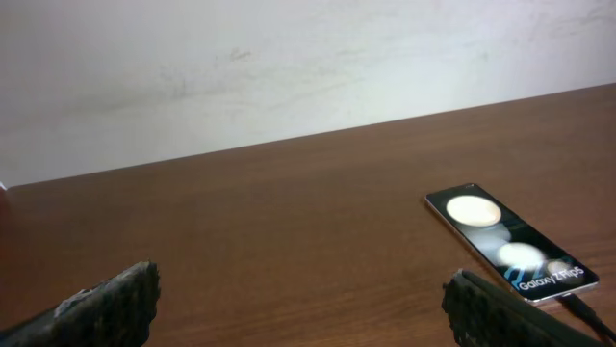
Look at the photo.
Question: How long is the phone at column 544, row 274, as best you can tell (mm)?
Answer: 164 millimeters

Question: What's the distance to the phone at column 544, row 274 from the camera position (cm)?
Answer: 27.3 centimeters

